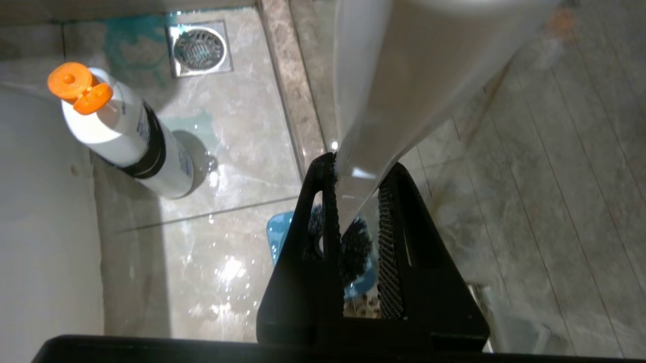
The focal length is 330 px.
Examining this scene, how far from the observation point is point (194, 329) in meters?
0.46

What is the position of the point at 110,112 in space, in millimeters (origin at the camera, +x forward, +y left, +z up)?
(270, 180, 59)

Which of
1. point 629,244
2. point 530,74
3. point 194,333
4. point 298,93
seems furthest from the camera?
point 530,74

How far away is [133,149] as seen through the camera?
30.9 cm

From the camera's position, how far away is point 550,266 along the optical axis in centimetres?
55.3

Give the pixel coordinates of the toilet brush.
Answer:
(404, 86)

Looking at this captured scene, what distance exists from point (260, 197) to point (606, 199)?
0.64 metres

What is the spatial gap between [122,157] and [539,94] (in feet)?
2.38

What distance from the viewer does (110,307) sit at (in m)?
0.45

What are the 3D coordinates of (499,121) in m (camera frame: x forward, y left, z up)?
(0.608, -0.330, 0.115)

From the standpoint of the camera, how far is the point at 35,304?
1.090 feet

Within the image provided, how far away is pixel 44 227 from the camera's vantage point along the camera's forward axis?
363 millimetres

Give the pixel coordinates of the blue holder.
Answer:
(283,232)

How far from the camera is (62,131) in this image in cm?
43.9

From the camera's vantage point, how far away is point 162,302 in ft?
1.51

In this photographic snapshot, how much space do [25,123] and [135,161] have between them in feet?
0.56

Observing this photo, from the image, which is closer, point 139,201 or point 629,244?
point 139,201

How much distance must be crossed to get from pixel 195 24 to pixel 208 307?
0.48 metres

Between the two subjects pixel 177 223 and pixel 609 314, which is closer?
pixel 177 223

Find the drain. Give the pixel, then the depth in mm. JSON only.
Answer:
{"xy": [197, 47], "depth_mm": 560}
